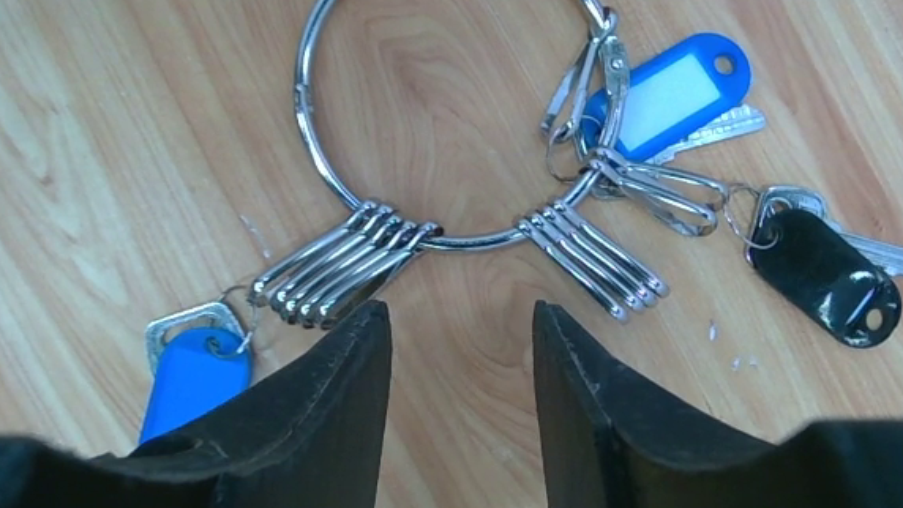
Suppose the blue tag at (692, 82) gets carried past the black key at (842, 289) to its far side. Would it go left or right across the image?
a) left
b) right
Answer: b)
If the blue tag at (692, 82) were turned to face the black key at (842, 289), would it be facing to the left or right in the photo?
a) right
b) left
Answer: a)
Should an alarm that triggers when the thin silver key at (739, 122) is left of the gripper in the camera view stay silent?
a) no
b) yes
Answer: b)
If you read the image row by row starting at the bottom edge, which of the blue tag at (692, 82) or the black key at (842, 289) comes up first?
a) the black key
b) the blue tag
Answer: a)
